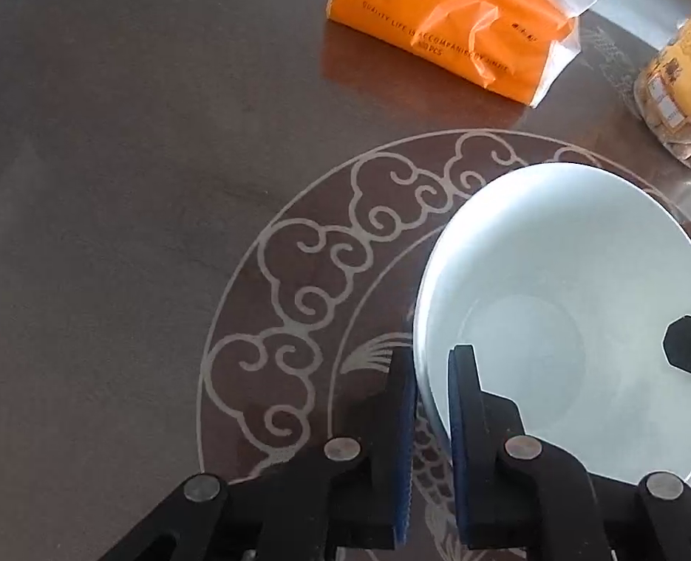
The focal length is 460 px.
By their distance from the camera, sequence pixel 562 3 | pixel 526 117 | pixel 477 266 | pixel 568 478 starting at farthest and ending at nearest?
pixel 526 117 → pixel 562 3 → pixel 477 266 → pixel 568 478

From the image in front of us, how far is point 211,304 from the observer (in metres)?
0.189

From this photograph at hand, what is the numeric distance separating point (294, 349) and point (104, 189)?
12.2cm

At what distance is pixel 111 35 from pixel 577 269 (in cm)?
29.1

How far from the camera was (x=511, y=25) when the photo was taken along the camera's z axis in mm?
214

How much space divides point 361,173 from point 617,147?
17.8 centimetres

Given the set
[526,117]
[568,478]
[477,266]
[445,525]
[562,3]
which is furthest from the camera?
[526,117]

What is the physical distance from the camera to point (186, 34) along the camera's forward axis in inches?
9.30

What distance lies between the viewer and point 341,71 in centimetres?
23.9

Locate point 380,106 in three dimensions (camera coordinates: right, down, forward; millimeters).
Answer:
(17, -94, 234)

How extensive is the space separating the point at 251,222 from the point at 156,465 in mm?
114

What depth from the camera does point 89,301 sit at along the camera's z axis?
181 millimetres

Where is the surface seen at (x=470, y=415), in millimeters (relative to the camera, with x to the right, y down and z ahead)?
(24, 28, 87)

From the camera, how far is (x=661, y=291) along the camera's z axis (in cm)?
13.2

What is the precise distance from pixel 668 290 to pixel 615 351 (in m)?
0.030

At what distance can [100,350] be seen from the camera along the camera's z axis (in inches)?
6.89

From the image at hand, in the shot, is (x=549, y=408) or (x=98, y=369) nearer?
(x=549, y=408)

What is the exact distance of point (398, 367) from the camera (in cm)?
10.7

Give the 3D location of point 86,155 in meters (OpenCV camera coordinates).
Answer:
(-0.138, -0.060, 0.203)

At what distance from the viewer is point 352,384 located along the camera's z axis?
0.185 metres

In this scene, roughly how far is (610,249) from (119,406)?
0.201m

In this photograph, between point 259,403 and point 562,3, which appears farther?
point 562,3

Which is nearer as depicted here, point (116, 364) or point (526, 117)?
point (116, 364)
